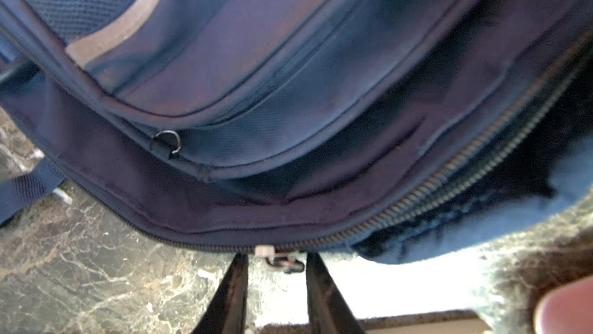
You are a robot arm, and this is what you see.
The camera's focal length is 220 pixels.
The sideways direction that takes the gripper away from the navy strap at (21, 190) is right.
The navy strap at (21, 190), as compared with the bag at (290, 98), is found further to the left in the image.
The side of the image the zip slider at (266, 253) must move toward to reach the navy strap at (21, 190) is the left.
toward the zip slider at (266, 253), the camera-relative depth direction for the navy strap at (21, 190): closer
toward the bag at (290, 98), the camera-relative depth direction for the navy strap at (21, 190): closer
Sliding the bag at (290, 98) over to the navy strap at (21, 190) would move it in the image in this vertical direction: down.
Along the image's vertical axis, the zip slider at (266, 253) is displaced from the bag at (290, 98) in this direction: down.
